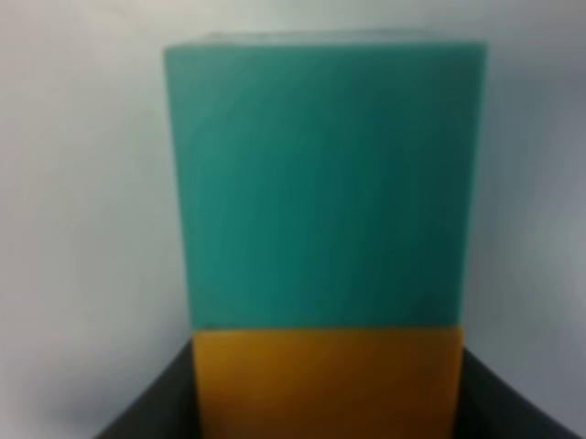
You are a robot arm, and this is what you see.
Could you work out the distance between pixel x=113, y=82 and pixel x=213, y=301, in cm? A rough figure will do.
5 centimetres
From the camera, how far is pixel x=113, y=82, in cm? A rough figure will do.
10 centimetres
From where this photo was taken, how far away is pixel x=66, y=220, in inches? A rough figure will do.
4 inches
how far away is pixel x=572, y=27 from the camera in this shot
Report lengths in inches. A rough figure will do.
4 inches
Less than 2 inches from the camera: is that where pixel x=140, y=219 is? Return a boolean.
false
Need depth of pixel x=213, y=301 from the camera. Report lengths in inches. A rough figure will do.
3 inches
